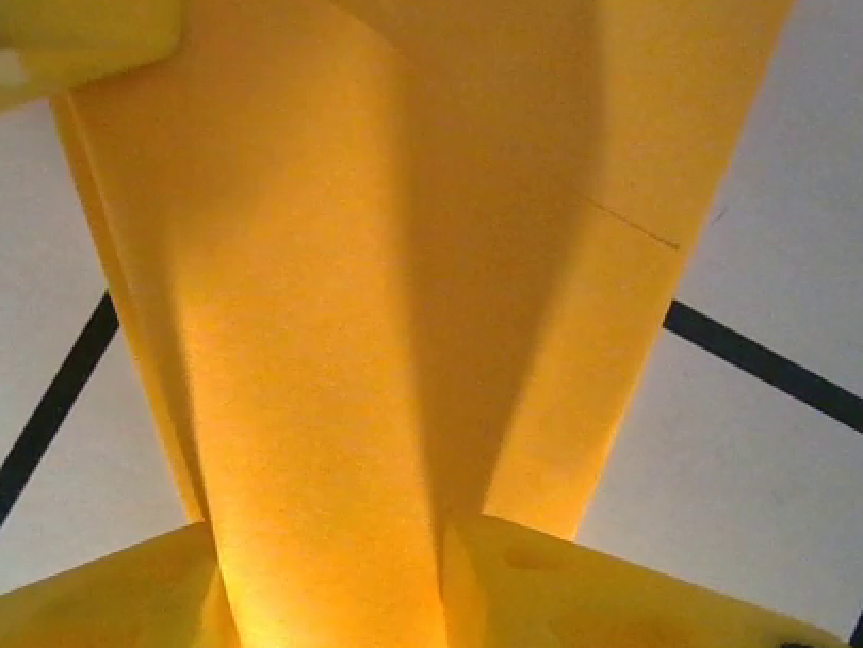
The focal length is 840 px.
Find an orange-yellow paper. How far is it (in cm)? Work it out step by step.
Location: (399, 203)
Edges: (73, 161), (680, 260)
Apparent span = sqrt((680 - 73)^2 + (260 - 161)^2) = 615 px
Real span ≈ 7.9 cm
Depth = focal length * real span / apparent span = 840 * 7.9 / 615 = 10.8 cm
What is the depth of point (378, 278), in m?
0.103
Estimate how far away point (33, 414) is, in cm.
10.6
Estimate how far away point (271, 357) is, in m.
0.102
